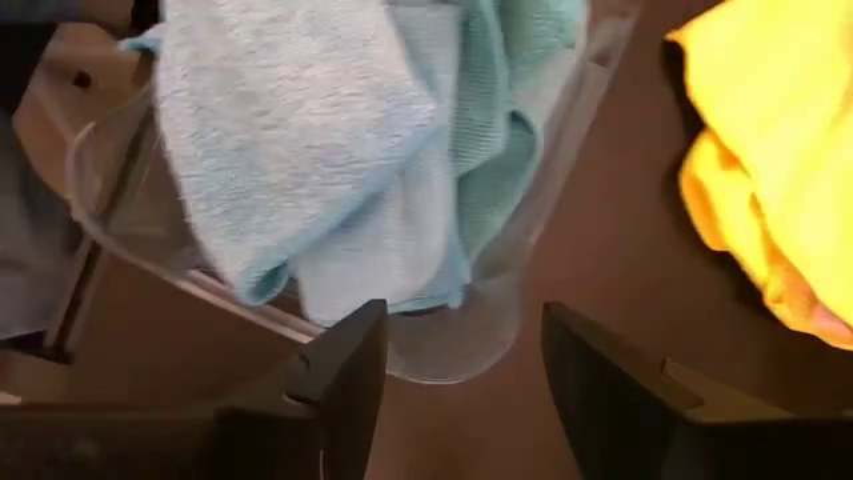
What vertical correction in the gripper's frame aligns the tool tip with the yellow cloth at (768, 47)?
up 8 cm

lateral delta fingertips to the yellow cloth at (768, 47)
right 20 cm

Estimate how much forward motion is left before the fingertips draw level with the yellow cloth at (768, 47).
19 cm

